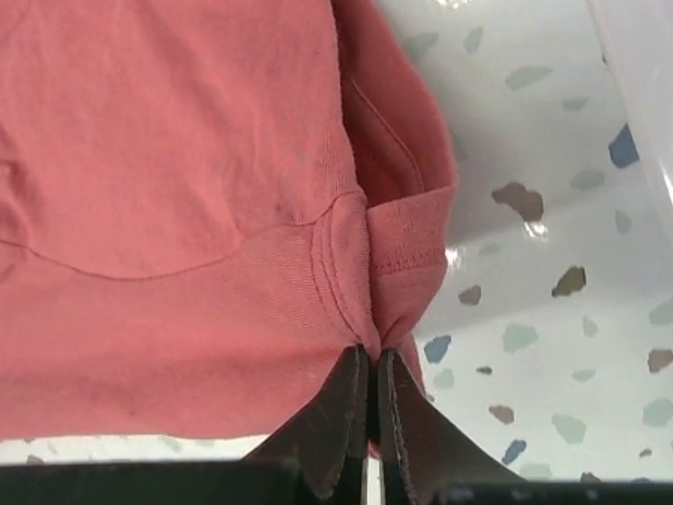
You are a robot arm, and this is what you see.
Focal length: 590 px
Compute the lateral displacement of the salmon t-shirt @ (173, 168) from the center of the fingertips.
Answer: In the left-right direction, the salmon t-shirt @ (173, 168) is displaced from the claw by 8.3cm to the left.
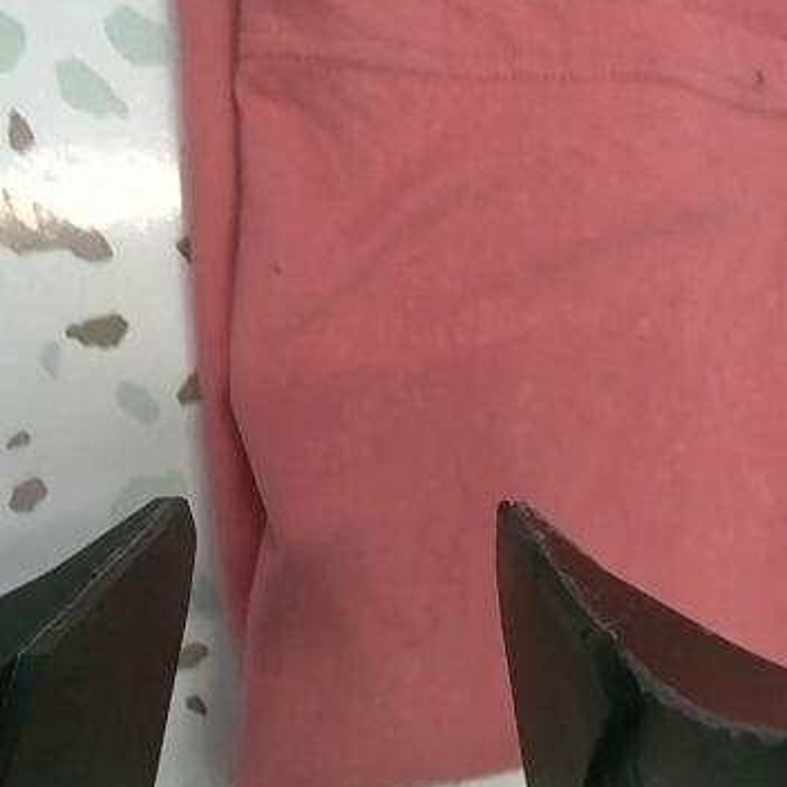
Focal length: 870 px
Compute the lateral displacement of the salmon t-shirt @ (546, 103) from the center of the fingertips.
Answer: In the left-right direction, the salmon t-shirt @ (546, 103) is displaced from the claw by 5.1cm to the right.
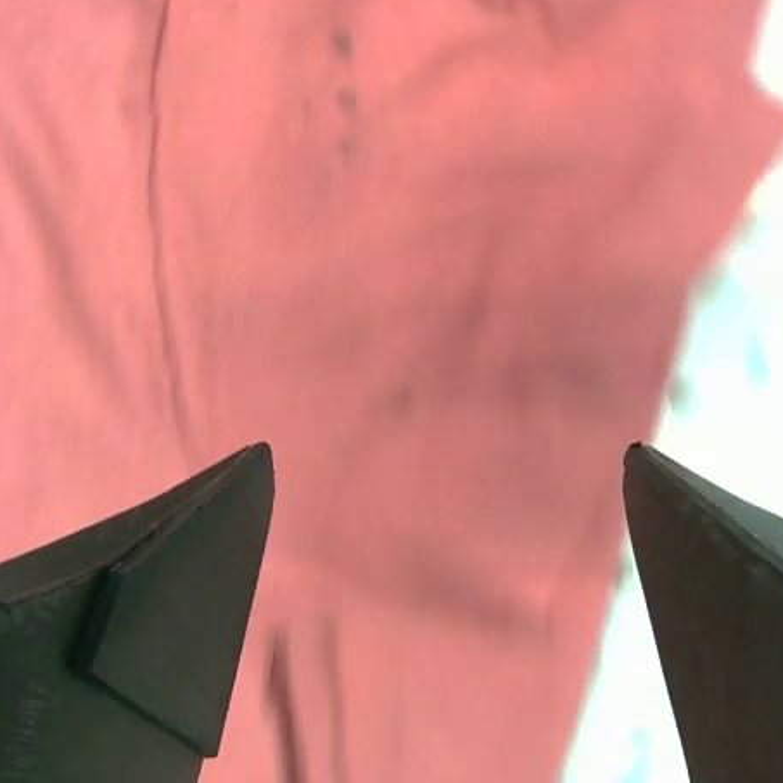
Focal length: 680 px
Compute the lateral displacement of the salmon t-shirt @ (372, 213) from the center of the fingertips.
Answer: In the left-right direction, the salmon t-shirt @ (372, 213) is displaced from the claw by 2.5cm to the left.
